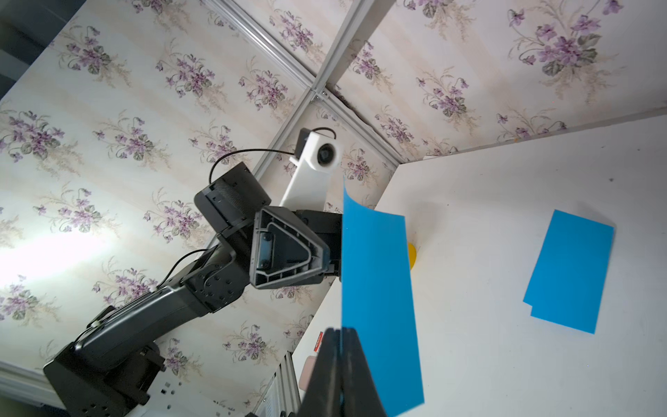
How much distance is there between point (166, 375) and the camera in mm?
374

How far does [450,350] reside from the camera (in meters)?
0.35

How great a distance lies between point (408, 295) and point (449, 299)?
0.29 meters

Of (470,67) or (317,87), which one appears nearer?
(470,67)

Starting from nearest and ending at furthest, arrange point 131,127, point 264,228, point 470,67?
point 264,228, point 470,67, point 131,127

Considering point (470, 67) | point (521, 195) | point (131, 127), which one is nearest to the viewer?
point (521, 195)

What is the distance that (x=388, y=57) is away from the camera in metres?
0.54

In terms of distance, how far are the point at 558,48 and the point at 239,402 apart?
1111mm

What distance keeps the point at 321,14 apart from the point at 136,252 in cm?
75.2

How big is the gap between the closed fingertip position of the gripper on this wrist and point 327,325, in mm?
625

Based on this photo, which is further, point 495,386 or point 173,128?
point 173,128

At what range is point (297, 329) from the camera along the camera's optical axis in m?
0.80

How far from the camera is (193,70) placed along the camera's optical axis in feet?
2.18

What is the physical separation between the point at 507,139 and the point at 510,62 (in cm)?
16.8

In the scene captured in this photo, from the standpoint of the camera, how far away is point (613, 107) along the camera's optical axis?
1.145 ft

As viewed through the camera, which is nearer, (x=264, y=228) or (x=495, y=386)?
(x=264, y=228)

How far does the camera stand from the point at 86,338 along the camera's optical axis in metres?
0.30

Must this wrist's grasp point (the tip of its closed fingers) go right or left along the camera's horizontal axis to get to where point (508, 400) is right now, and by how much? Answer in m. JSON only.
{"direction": "right", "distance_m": 0.200}

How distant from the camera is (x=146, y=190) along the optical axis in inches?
25.46

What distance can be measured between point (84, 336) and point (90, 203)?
0.47 metres

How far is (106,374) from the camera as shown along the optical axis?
31.3 cm

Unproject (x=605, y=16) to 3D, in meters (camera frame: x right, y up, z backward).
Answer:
(0.333, 0.219, -0.287)

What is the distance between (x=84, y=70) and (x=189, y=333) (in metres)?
0.71

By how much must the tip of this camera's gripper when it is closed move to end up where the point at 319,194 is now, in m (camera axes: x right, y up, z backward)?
(-0.018, 0.063, -0.160)

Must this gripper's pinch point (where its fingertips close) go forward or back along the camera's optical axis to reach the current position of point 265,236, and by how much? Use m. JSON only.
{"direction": "forward", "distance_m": 0.114}

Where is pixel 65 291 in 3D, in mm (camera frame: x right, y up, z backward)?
(-694, -201, -599)

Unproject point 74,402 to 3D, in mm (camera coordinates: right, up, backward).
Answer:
(-332, -231, -297)
